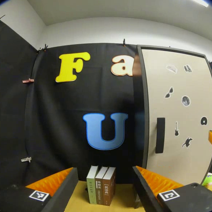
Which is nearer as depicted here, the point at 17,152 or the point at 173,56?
the point at 173,56

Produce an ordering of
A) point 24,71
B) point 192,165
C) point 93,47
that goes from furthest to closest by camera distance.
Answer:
point 93,47, point 24,71, point 192,165

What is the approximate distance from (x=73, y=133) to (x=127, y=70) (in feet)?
2.36

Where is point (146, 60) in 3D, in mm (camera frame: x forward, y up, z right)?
(440, 222, 172)

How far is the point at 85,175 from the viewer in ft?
2.55

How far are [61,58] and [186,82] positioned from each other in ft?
3.19

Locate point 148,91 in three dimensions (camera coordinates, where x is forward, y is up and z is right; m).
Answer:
(0.420, 0.066, 0.163)

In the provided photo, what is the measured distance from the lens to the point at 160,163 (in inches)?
14.58

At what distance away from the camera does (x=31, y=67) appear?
32.37 inches

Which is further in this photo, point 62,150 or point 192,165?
point 62,150

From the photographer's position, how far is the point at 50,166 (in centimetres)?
73.8

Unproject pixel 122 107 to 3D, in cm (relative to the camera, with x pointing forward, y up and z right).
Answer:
(87.9, -1.5, 12.5)

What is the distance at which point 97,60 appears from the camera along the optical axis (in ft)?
3.08

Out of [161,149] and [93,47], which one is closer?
[161,149]

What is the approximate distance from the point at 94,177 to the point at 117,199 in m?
0.29

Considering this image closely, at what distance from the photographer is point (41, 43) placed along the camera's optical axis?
1.00 metres

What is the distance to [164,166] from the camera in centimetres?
36.4

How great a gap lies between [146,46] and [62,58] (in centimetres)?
76.1

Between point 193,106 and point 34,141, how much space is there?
1023mm

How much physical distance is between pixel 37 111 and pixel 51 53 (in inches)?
25.07

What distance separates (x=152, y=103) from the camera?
0.41 m

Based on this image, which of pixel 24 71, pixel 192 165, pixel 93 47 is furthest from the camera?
pixel 93 47

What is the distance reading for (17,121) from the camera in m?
0.64
